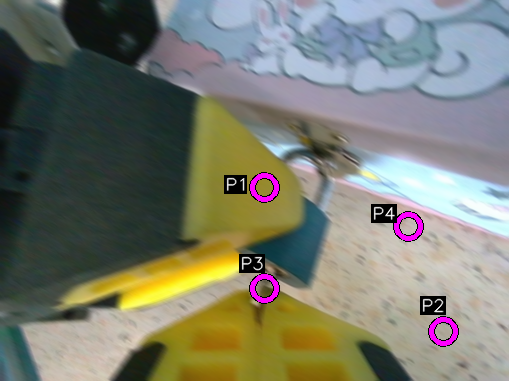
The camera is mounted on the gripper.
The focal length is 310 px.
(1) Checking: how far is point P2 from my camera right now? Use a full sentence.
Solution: Relative to the camera, point P2 sits at a depth of 11.7 cm.
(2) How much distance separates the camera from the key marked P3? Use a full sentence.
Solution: The camera's distance to the key marked P3 comes out to 9.0 cm.
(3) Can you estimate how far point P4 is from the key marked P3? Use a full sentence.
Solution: The straight-line distance between the key marked P3 and point P4 is 7.8 cm.
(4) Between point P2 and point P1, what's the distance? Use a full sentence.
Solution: The direct distance between point P2 and point P1 works out to 9.6 cm.
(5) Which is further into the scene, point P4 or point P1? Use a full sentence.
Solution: Between point P4 and point P1, the greater distance from the camera belongs to point P4.
